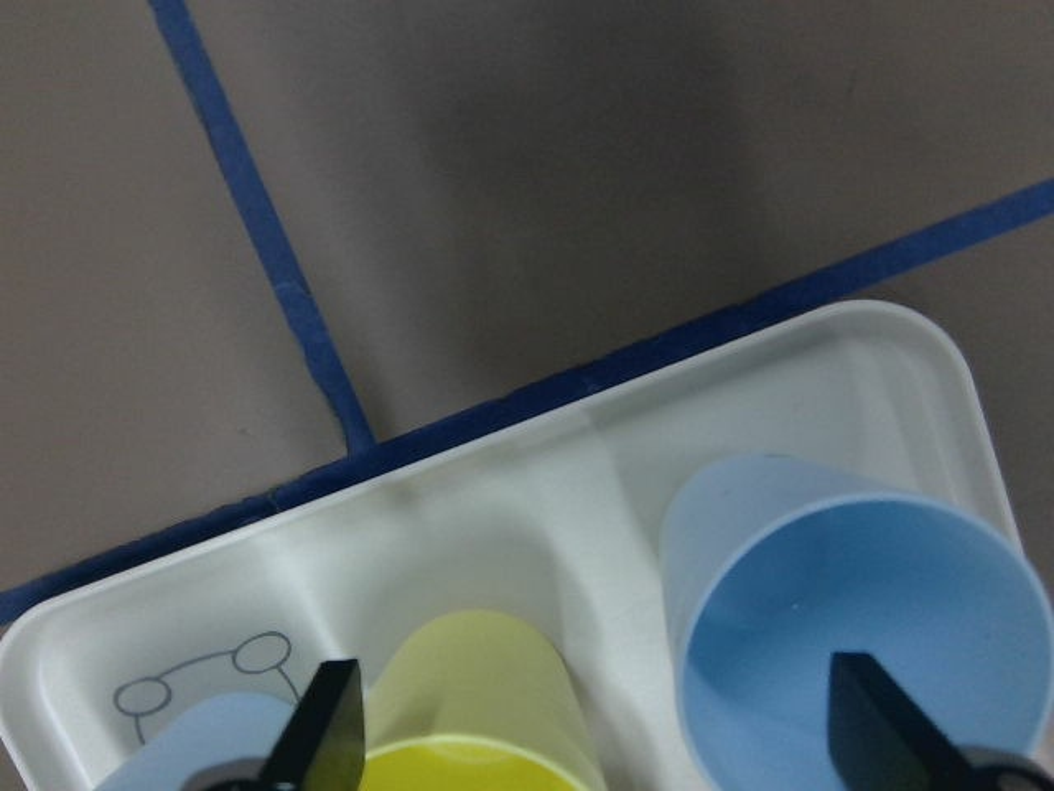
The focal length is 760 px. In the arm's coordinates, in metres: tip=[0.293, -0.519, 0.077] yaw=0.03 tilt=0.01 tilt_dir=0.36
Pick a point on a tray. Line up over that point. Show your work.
Tray: at (532, 519)
Where the gripper would land: (572, 560)
Error right in the picture ≈ -0.012 m
Error up in the picture ≈ 0.013 m
Picture right, in the arm's axes = (cos(yaw), sin(yaw)) = (cos(0.03), sin(0.03)) = (1.000, 0.030)
Picture up, in the arm's axes = (-sin(yaw), cos(yaw)) = (-0.030, 1.000)
Move = error right × picture right + error up × picture up = -0.012 × (1.000, 0.030) + 0.013 × (-0.030, 1.000) = (-0.012, 0.013) m
New position = tip + move = (0.293, -0.519) + (-0.012, 0.013) = (0.281, -0.506) m
Length of the move = √((-0.012)² + 0.013²) = 0.018 m
Lined up before the move (within 0.02 m)? 0.018 < 0.02, so yes
